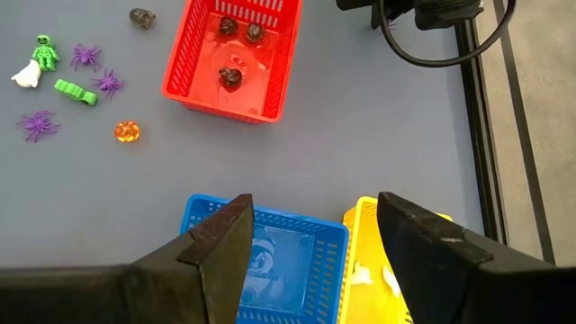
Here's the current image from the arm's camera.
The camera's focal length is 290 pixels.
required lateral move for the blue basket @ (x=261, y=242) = Left.
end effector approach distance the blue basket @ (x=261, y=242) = 0.17 meters.
